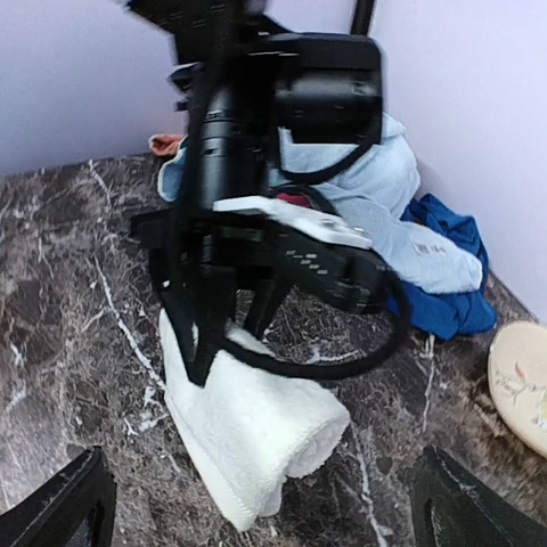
[request] Which direction in the image, down or up, should the cream-white cloth towel at (258, 427) be moved toward the royal blue towel at (446, 316)? Answer in JSON.
[reply] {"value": "up"}
[request] is the long light blue towel at (369, 194) on the left or right of the robot's hand in this shot? Answer in JSON.
[reply] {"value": "right"}
[request] For moving the royal blue towel at (446, 316) to the long light blue towel at (369, 194), state the direction in the image: up or down. Answer in JSON.
[reply] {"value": "up"}
[request] Considering only horizontal position, should the royal blue towel at (446, 316) be moved right or left to be centred in the frame? Answer in JSON.
[reply] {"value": "left"}
[request] Is the cream-white cloth towel at (258, 427) closer to the camera or farther from it than the long light blue towel at (369, 194)? Answer in JSON.
[reply] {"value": "closer"}
[request] Versus the royal blue towel at (446, 316), is the cream-white cloth towel at (258, 427) closer or farther in camera depth? Answer in JSON.
[reply] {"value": "closer"}
[request] is the cream-white cloth towel at (258, 427) left or right of the royal blue towel at (446, 316) in this picture? Answer in JSON.
[reply] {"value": "left"}
